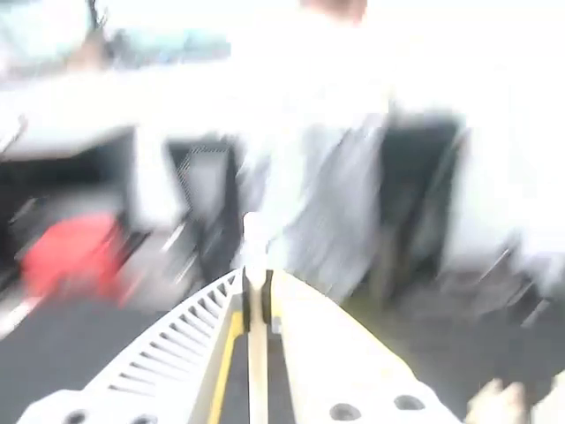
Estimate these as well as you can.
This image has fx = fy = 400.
Prompt: I'd like the distance from the camera to the spot at pixel column 78, row 332. In cm, please.
Response: Approx. 55.1 cm.

Prompt: Compute the depth of the spot at pixel column 407, row 404 in camera coordinates. In cm, please.
Response: Approx. 7.8 cm.

Prompt: So how far away from us is the spot at pixel column 430, row 344 in this picture in cm?
Response: Approx. 48.0 cm.

Prompt: Checking: how far is the spot at pixel column 86, row 403 from my camera right now in cm?
Response: Approx. 7.2 cm.

